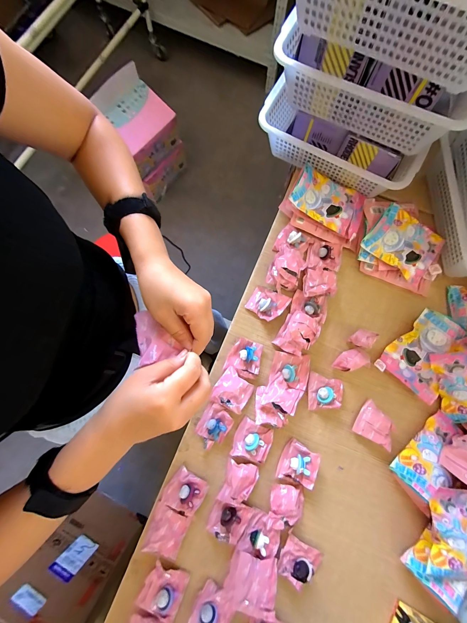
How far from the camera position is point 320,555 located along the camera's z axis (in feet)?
1.586

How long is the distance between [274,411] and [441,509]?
329 millimetres

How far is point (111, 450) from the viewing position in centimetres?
25.3

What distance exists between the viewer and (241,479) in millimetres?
504

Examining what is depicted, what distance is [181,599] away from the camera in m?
0.466

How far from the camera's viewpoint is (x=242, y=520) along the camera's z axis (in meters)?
0.492

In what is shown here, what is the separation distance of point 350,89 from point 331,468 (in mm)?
691

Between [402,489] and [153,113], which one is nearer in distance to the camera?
[402,489]

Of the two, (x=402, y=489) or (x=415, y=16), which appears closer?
(x=415, y=16)

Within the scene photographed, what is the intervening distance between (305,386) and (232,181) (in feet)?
4.329

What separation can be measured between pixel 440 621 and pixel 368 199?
33.25 inches

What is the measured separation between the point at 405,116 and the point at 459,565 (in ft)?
2.485

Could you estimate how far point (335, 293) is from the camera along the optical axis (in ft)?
1.866

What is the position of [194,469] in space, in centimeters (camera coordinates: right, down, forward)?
(-7.9, 31.6, 51.5)

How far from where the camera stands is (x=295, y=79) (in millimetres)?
460

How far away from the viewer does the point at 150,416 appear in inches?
9.03

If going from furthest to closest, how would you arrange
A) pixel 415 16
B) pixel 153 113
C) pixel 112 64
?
pixel 112 64
pixel 153 113
pixel 415 16

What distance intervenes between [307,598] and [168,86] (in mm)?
2180

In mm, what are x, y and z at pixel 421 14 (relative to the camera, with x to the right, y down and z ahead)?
(230, -364, 315)

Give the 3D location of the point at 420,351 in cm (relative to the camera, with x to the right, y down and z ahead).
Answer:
(38.6, 8.3, 53.3)

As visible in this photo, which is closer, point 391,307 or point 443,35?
point 443,35

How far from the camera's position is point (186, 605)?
0.475 m

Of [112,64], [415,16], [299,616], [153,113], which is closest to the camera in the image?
[415,16]
